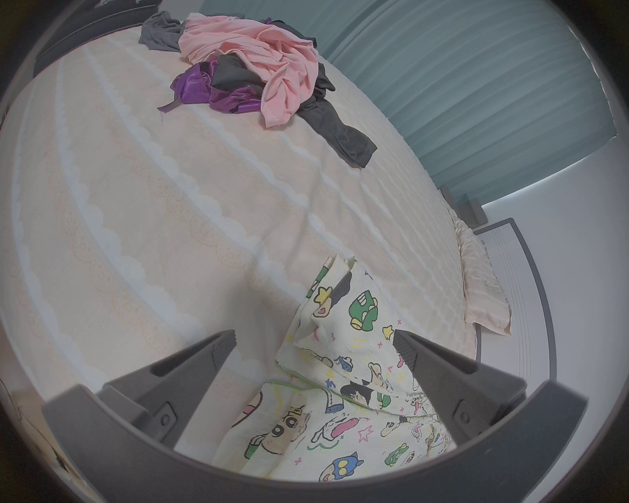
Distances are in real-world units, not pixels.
The distance of the spot at pixel (401,394) from the spot at pixel (256,149) is about 0.36 m.
Comparing how far the spot at pixel (400,307) and the spot at pixel (401,394) are from the camera, the farther is the spot at pixel (400,307).
The z-distance from the camera to the spot at pixel (256,149) is 0.17 m.
